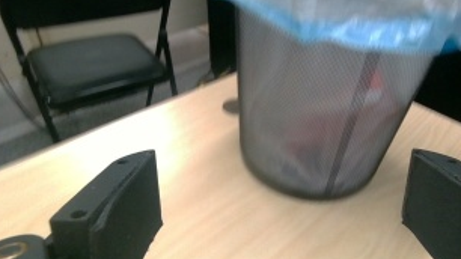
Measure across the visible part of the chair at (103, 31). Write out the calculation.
True size ≈ 46.3 cm
Edges: (20, 63), (169, 6)
Apparent size = √((169 - 20)² + (63 - 6)²) = 160 px
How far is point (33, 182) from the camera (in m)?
0.38
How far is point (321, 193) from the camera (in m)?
0.38
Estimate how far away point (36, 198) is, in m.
0.37
